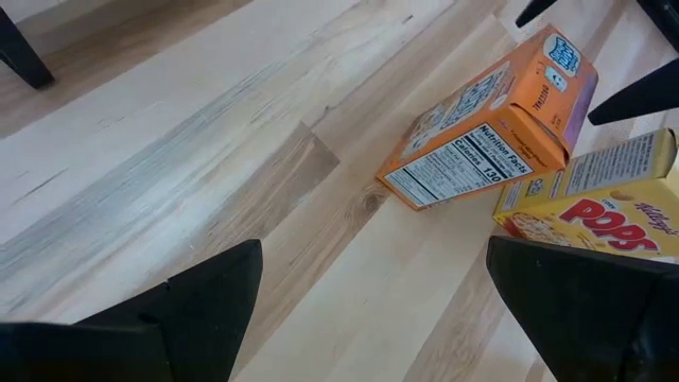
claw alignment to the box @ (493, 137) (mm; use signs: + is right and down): +64, -24
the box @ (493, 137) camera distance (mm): 167
